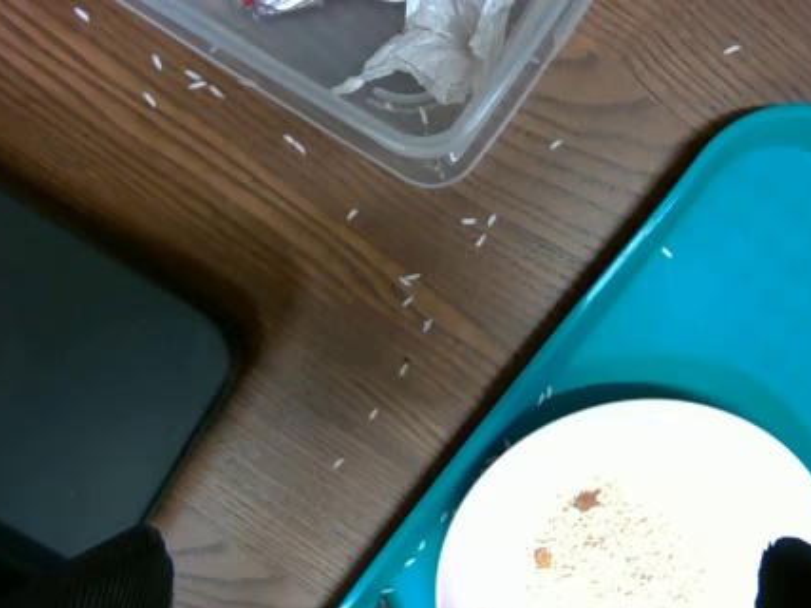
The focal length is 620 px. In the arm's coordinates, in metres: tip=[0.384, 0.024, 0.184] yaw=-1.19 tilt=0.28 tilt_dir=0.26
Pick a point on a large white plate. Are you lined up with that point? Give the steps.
Large white plate: at (682, 453)
Spot straight below the gripper: (450, 342)
Error right in the image ≈ 0.107 m
Error up in the image ≈ -0.049 m
Image right, in the arm's axes = (cos(yaw), sin(yaw)) = (cos(-1.19), sin(-1.19)) = (0.372, -0.928)
Image up, in the arm's axes = (-sin(yaw), cos(yaw)) = (0.928, 0.372)
Move = error right · image right + error up · image up = 0.107 · (0.372, -0.928) + (-0.049) · (0.928, 0.372) = (-0.006, -0.118) m
Target = tip + move = (0.384, 0.024) + (-0.006, -0.118) = (0.378, -0.094) m
Distance to move = √((-0.006)² + (-0.118)²) = 0.118 m
Lined up (within 0.02 m)? 0.118 ≥ 0.02, so no
